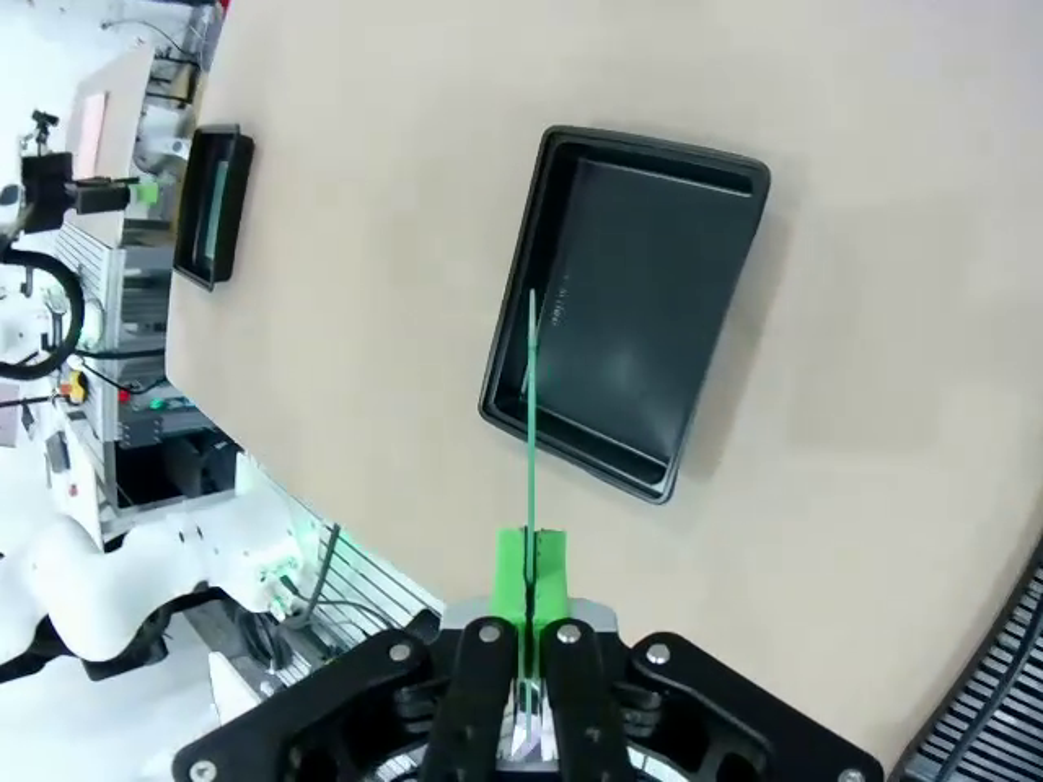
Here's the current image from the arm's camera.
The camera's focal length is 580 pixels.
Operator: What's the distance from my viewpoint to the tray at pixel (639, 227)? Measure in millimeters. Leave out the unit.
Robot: 333
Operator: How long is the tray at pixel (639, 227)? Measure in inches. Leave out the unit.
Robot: 7.5
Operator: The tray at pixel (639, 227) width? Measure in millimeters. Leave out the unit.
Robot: 130
